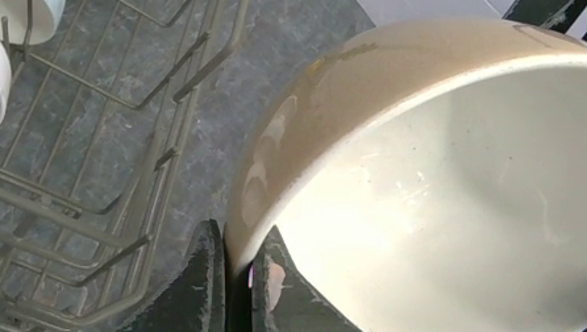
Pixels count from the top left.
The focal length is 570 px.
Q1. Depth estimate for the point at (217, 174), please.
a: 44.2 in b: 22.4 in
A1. b

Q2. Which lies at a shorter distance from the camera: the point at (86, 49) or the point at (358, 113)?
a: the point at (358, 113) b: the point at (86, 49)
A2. a

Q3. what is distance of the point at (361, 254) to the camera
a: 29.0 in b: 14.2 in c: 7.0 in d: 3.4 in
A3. c

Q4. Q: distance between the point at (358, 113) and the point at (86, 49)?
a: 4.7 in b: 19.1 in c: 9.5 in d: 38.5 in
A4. b

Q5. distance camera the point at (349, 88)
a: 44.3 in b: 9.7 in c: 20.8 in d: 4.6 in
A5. d

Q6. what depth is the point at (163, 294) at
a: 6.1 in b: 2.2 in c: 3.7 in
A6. c

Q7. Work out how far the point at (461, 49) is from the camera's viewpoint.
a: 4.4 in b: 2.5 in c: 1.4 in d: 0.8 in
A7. a

